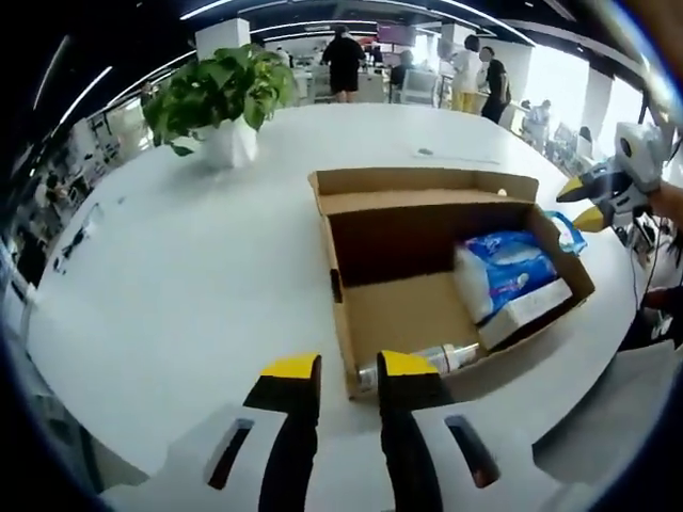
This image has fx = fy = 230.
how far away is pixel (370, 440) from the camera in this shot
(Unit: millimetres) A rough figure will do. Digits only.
150

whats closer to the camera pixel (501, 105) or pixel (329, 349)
pixel (329, 349)

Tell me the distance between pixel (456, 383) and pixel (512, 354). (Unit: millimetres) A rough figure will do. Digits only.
84

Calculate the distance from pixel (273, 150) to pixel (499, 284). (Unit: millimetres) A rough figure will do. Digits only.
555

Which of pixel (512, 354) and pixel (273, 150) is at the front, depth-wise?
pixel (512, 354)

